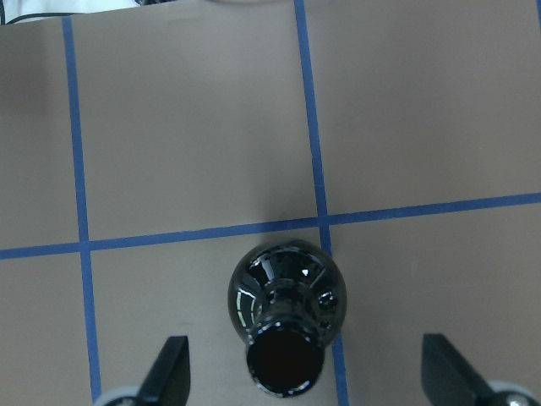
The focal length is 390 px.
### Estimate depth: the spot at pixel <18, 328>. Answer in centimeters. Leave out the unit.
39

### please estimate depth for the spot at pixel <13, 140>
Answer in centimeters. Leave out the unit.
40

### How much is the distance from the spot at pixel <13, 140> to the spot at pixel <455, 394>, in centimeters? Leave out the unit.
45

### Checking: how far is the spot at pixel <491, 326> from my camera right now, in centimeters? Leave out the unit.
38

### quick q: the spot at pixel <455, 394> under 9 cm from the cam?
no

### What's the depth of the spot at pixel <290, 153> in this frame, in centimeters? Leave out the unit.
39

